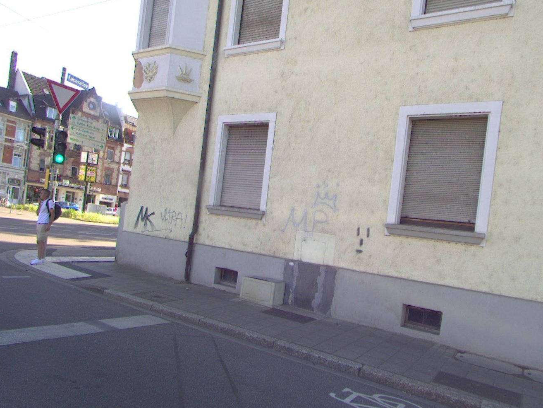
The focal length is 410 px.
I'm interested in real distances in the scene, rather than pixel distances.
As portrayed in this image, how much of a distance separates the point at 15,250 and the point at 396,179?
10.7 meters

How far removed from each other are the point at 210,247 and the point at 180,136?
2.68 m

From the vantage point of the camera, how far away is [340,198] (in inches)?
287

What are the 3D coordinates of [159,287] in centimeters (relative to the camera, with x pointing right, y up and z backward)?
(-221, -160, -811)

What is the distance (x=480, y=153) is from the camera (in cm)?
626

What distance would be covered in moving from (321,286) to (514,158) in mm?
3623

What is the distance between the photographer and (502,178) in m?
5.89

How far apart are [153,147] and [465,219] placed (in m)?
7.32

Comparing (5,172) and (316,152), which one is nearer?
(316,152)

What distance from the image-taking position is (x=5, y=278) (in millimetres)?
7770

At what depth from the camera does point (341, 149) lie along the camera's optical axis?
24.2 ft

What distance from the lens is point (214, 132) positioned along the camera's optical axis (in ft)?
30.0

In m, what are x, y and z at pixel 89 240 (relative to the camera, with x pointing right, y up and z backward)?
(-7.80, -1.55, -17.82)

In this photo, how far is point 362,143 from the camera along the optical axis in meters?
7.18

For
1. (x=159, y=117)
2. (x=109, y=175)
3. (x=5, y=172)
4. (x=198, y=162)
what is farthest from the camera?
(x=109, y=175)

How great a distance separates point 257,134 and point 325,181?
6.68 feet

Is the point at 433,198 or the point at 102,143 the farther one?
the point at 102,143

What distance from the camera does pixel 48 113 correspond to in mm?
63775

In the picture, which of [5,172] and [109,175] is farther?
[109,175]

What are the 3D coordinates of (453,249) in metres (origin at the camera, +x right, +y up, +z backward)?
(2.80, -0.67, -6.15)

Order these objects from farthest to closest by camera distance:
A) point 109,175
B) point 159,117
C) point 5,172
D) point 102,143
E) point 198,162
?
1. point 109,175
2. point 5,172
3. point 102,143
4. point 159,117
5. point 198,162

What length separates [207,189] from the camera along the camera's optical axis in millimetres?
9086

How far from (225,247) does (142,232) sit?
105 inches
